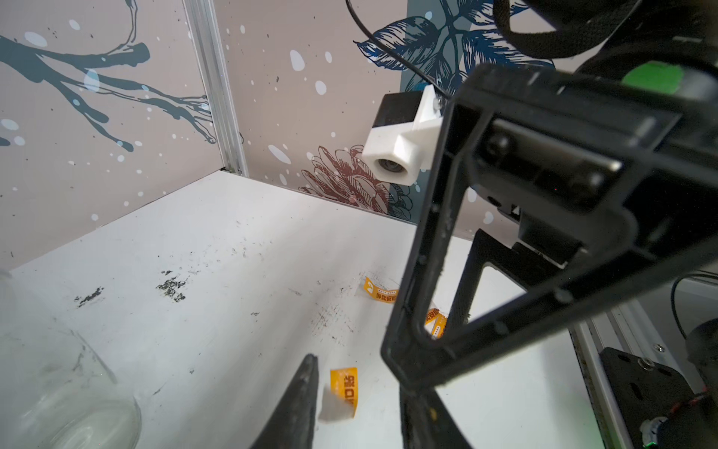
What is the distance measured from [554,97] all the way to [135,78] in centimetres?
63.0

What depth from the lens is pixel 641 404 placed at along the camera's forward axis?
0.787ft

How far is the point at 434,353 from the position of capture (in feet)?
0.229

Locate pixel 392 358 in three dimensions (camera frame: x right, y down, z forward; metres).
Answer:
(0.011, 0.039, 0.075)

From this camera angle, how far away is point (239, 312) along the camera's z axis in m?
0.311

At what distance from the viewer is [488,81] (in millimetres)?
71

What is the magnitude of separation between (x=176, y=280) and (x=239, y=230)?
11.9 centimetres

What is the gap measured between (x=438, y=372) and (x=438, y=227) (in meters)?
0.037

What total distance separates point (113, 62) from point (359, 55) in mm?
412

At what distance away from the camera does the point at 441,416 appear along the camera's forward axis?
0.062 meters

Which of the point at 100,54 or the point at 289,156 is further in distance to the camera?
the point at 289,156

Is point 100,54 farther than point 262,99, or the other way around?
point 262,99

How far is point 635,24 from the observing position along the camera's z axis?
102mm

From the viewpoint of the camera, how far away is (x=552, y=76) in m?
0.063

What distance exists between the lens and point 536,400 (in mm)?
250

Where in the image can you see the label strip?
(344, 387)

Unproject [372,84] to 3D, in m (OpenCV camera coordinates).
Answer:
(0.026, -0.217, 0.434)
